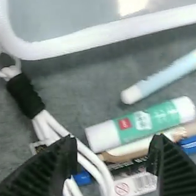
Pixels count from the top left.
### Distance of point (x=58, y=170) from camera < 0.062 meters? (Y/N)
N

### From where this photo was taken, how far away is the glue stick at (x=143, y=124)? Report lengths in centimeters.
about 20.4 centimeters

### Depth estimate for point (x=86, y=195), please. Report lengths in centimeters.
about 21.8 centimeters

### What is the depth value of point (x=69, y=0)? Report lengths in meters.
about 0.206 meters

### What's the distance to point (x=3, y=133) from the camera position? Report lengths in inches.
about 8.2 inches

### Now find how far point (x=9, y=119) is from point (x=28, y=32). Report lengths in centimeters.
about 6.6 centimeters

